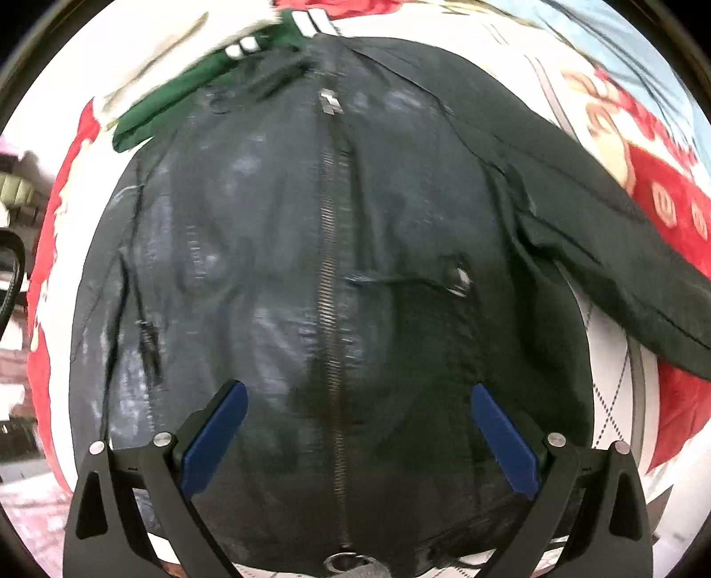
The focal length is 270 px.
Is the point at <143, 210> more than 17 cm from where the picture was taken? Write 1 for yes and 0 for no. 1
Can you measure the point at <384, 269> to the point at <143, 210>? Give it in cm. The point at <384, 269> and the point at <143, 210> are 27.0 cm apart.
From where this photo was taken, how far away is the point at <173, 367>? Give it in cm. In camera coordinates, the point at <173, 367> has a depth of 19.4 cm.
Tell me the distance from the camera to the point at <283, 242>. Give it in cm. The camera is separated from the point at <283, 242> by 18.6 cm.
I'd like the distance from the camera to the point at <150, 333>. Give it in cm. The camera is separated from the point at <150, 333> by 20.4 cm.
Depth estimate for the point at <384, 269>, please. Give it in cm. Seen from the camera, the point at <384, 269> lies at a depth of 19.1 cm.
